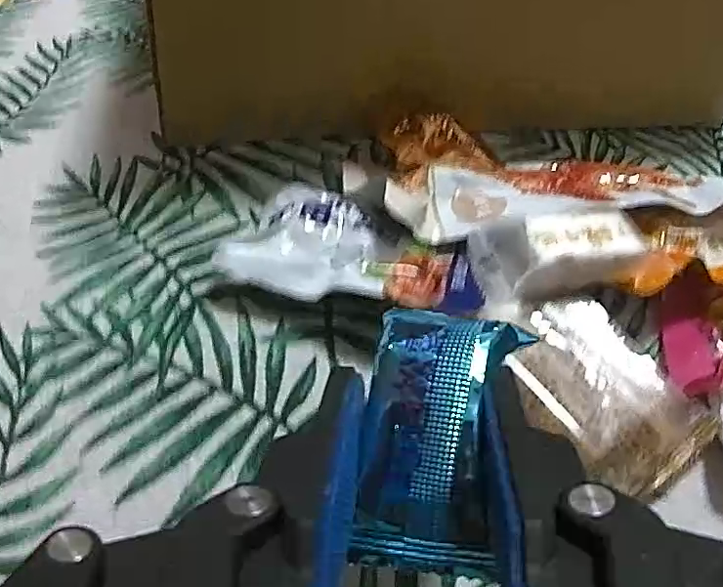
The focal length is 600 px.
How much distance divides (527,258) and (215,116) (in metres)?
0.139

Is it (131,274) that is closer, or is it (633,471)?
(633,471)

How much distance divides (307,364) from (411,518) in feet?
0.264

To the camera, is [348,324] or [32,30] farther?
[32,30]

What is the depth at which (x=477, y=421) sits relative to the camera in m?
0.114

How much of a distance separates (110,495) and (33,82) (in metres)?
0.228

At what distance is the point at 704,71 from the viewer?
26.2cm

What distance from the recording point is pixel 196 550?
7.3 centimetres

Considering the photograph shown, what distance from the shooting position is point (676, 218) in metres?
0.199

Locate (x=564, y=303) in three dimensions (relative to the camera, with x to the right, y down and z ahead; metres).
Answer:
(0.062, 0.004, 0.179)

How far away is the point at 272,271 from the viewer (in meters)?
0.188

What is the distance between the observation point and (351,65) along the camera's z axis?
0.227m

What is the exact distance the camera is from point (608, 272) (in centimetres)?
17.7

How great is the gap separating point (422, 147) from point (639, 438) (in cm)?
13.4

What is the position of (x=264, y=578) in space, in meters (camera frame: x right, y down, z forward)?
(-0.014, 0.038, 0.073)

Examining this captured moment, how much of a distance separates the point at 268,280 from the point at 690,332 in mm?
147

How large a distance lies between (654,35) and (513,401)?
0.716 feet

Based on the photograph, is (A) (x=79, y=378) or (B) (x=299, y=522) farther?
(A) (x=79, y=378)

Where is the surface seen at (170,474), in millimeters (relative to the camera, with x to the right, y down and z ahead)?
(-54, 51, 157)

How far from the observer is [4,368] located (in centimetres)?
17.0

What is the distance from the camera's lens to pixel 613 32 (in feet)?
0.766

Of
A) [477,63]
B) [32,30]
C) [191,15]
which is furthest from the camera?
[32,30]

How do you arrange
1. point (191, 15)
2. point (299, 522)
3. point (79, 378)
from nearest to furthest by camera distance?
point (299, 522), point (79, 378), point (191, 15)
